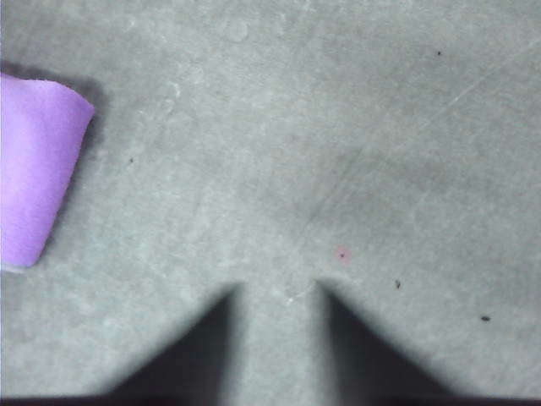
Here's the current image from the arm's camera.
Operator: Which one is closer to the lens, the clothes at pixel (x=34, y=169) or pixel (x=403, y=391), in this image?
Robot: pixel (x=403, y=391)
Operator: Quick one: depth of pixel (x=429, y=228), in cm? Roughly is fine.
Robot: around 24 centimetres
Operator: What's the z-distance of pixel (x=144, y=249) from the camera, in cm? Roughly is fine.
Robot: around 26 centimetres
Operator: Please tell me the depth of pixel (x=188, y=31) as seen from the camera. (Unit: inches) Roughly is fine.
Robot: around 11 inches
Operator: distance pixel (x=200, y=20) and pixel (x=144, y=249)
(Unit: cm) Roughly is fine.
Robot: around 17 centimetres
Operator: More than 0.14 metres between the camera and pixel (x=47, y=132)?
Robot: yep
